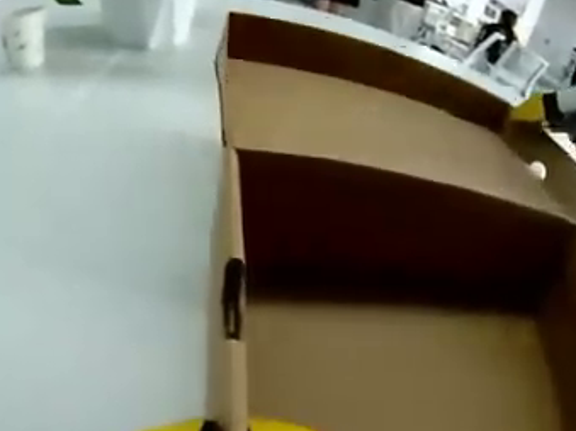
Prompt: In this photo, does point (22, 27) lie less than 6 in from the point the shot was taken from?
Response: No.

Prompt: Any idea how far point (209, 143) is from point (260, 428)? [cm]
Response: 26.1

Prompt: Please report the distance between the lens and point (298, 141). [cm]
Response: 19.1

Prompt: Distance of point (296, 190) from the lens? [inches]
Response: 6.7

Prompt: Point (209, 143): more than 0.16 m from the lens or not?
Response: Yes.

